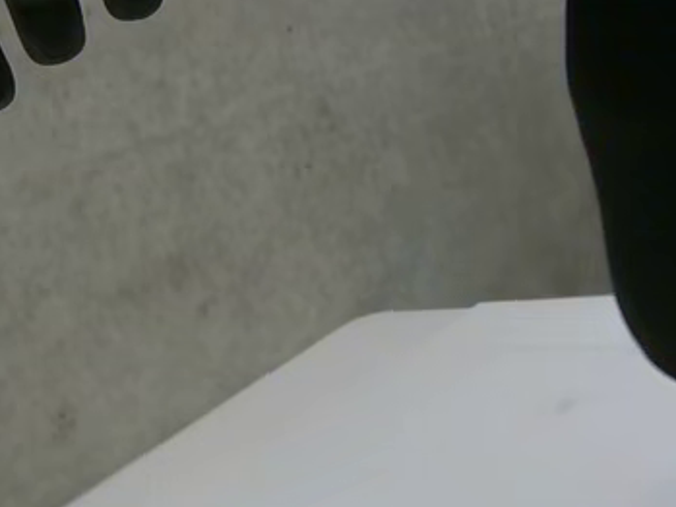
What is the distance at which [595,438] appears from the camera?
1.751 ft

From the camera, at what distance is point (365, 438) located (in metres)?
0.638

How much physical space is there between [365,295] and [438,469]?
0.499 metres

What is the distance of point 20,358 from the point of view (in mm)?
673

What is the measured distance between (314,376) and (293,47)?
1.399 ft

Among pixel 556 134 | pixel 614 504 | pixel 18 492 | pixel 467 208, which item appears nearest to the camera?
pixel 614 504

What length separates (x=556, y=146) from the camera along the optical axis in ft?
4.878

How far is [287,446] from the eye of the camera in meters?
0.671

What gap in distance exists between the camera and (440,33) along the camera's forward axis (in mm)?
1226

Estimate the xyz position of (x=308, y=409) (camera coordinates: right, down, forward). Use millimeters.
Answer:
(-29, 153, 741)

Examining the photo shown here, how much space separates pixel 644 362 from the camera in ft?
2.056

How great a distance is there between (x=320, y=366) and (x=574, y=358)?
29.4 cm

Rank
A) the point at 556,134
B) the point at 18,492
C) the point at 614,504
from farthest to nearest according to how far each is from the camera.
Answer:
the point at 556,134 > the point at 18,492 > the point at 614,504

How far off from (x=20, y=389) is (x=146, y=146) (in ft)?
0.938

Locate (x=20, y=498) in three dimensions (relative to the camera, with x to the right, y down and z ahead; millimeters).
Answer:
(-287, 222, 659)

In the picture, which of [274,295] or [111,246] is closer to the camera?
[111,246]

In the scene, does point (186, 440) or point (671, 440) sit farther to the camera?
point (186, 440)

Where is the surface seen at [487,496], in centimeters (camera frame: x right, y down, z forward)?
(9.6, 15.9, 50.1)

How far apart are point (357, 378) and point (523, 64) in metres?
0.851

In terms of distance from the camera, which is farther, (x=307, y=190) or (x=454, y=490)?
(x=307, y=190)

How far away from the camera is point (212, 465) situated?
2.227 feet

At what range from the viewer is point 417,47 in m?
1.179

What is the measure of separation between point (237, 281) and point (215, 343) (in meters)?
0.078
